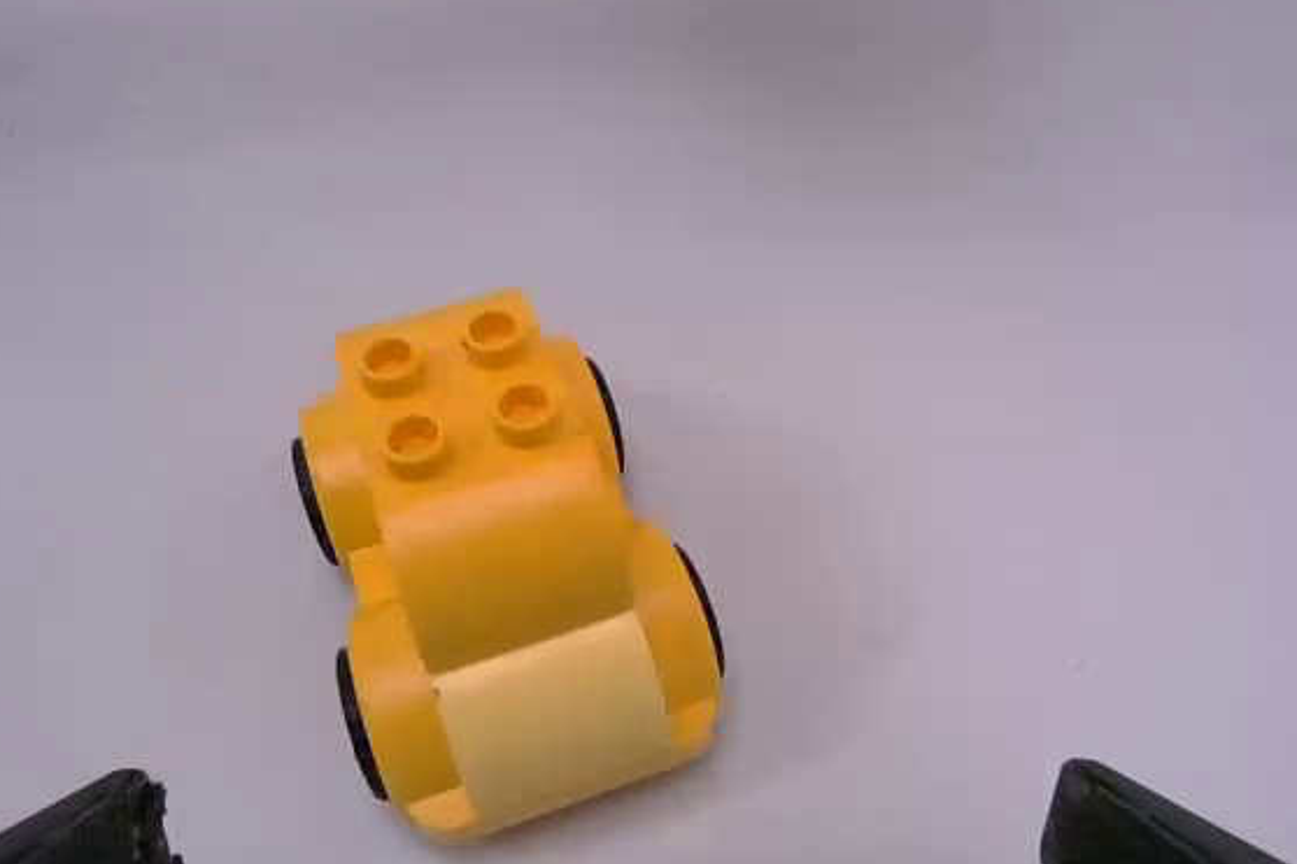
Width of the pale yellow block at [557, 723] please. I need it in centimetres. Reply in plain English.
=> The pale yellow block at [557, 723] is roughly 3.2 cm across.
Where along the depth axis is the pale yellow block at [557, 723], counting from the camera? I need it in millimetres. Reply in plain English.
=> From the viewpoint of this photo, the pale yellow block at [557, 723] is 136 mm away.
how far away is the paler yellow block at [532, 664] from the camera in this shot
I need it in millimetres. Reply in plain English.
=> Seen from the camera, the paler yellow block at [532, 664] lies at a depth of 135 mm.
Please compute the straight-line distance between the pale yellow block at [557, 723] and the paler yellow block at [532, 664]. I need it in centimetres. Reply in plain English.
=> The paler yellow block at [532, 664] lies at a distance from the pale yellow block at [557, 723] of about 1.0 cm.
